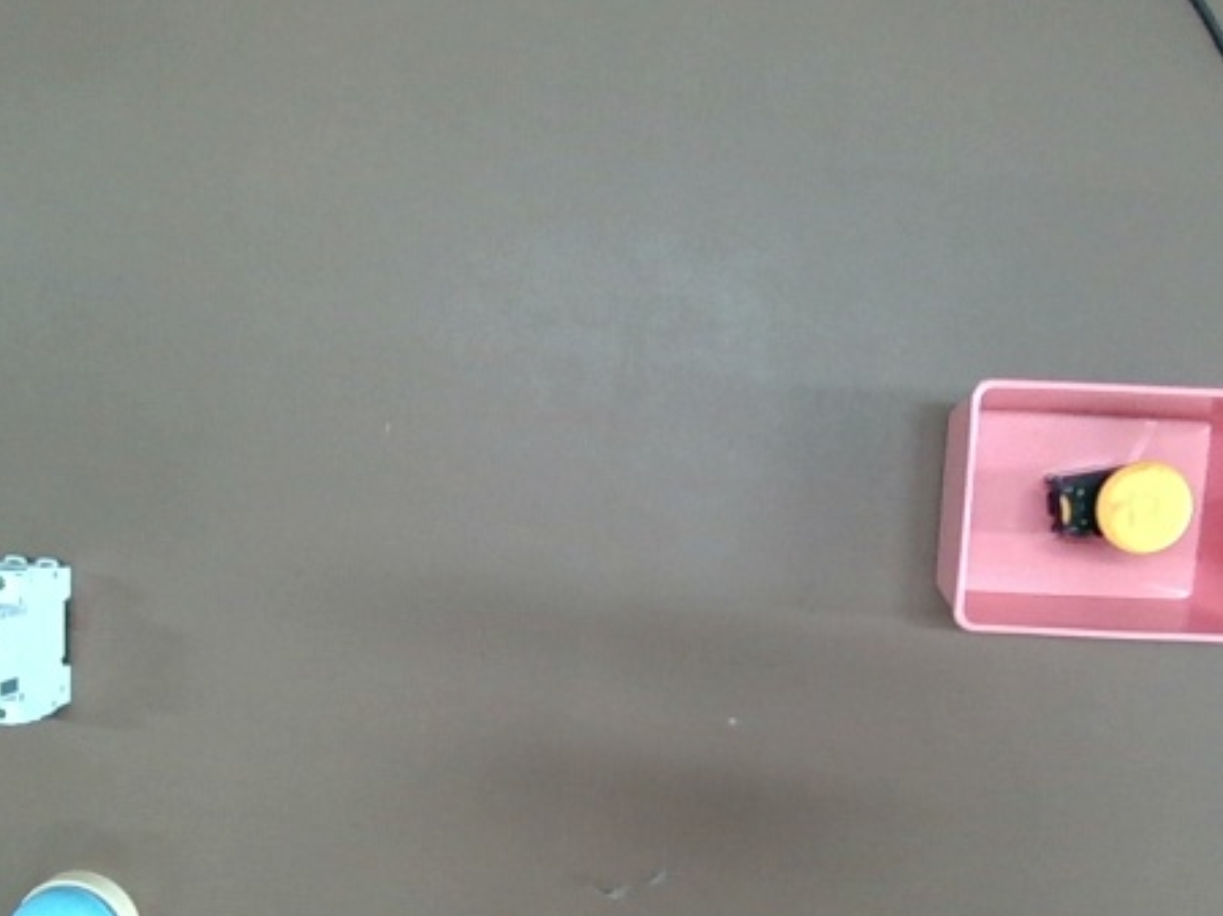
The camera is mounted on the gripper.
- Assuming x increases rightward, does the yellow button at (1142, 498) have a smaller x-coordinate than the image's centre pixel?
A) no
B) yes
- A) no
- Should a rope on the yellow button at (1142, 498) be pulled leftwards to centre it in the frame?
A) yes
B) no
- A) yes
